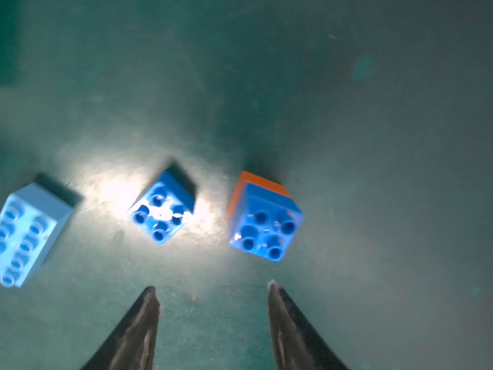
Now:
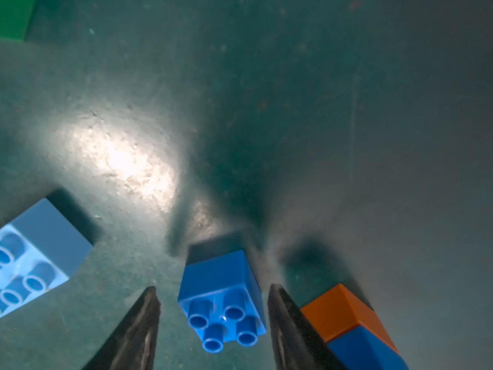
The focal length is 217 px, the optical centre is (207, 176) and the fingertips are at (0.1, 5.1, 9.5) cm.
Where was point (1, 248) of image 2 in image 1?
[8, 208]
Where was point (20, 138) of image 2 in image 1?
[7, 147]
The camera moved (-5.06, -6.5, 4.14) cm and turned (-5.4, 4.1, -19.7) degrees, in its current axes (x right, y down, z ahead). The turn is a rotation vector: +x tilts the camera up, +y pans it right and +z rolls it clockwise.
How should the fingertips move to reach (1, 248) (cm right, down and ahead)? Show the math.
In image 1: (8, 208)
Lens distortion: small
With the camera's turn undone = (8, 208) rotated by (5.4, -4.1, 19.7) degrees = (-19, 112)
Disparity in y = 112 - 248 = -136 px
Pixels from centre = 112 - 176 = -64 px
Depth = (focal length * move down - pixels from centre * move ahead) / disparity = (217 * (-6.5) - (-64) * 4.14) / (-136) = (-1410.5 - (-264.96)) / (-136) = -1145.54 / (-136) = 8.4 cm
Right of the camera ~ -8.0 cm
Down from the camera ~ 2.6 cm
Offset = (right, down, depth) - fingertips = (-8.0, 2.6, 8.4) - (0.1, 5.1, 9.5) = (-8.1, -2.5, -1.1) cm
Is that point where the fingertips would close? no
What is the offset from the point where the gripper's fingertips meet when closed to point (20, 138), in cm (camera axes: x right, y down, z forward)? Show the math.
In image 1: (7, 147)
Lens distortion: small
With the camera's turn undone = (7, 147) rotated by (5.4, -4.1, 19.7) degrees = (-3, 47)
Disparity in y = 47 - 138 = -91 px
Pixels from centre = 47 - 176 = -129 px
Depth = (focal length * move down - pixels from centre * move ahead) / disparity = (217 * (-6.5) - (-129) * 4.14) / (-91) = (-1410.5 - (-534.06)) / (-91) = -876.44 / (-91) = 9.6 cm
Right of the camera = (x - centre x) * depth / focal length = (20 - 207) * 9.6 / 217 = -8.3 cm
Down from the camera = (y - centre y) * depth / focal length = (138 - 176) * 9.6 / 217 = -1.7 cm
Offset = (right, down, depth) - fingertips = (-8.3, -1.7, 9.6) - (0.1, 5.1, 9.5) = (-8.4, -6.8, 0.1) cm
Is that point where the fingertips would close? no
